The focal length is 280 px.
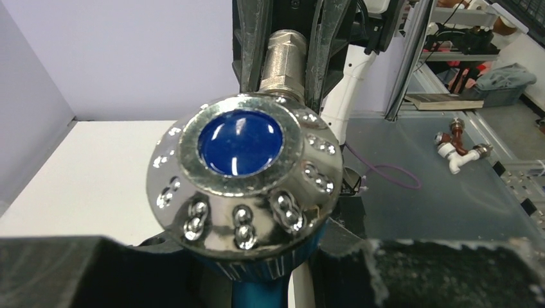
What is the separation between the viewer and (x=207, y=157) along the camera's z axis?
0.220ft

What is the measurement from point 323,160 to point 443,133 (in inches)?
33.08

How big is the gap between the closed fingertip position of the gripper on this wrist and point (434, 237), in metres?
0.577

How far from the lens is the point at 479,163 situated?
0.737m

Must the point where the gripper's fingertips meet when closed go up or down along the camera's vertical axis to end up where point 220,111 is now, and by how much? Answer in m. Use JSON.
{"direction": "up", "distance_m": 0.028}

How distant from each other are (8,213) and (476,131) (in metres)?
1.234

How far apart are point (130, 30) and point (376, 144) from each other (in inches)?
28.93

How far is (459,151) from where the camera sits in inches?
28.62

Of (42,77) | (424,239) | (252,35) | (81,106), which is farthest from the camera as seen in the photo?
(81,106)

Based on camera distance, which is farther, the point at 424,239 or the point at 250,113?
the point at 424,239

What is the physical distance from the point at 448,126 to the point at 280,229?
94.9cm

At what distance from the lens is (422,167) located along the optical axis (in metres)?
0.728

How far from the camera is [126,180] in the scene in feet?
2.299

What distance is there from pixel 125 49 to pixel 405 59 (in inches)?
29.82

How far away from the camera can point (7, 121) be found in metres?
0.691

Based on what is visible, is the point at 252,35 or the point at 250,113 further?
the point at 252,35

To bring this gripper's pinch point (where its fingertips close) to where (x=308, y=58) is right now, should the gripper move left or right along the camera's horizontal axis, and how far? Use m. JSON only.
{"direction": "right", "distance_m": 0.021}

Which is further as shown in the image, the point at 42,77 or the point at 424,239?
the point at 42,77

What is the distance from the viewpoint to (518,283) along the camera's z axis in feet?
0.100

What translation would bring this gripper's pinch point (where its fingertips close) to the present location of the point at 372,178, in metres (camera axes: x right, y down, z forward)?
(0.248, 0.036, 0.554)

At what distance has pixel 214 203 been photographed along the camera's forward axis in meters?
0.061

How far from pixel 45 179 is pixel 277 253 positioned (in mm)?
877

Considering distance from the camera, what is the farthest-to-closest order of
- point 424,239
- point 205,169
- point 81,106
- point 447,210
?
point 81,106
point 447,210
point 424,239
point 205,169

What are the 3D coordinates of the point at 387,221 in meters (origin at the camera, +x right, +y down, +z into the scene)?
(0.245, 0.143, 0.614)

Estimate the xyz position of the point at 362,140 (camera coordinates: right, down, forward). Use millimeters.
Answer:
(247, -49, 802)

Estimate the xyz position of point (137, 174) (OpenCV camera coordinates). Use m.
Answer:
(-0.358, 0.044, 0.714)

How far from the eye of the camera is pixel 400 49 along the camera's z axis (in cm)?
73.9
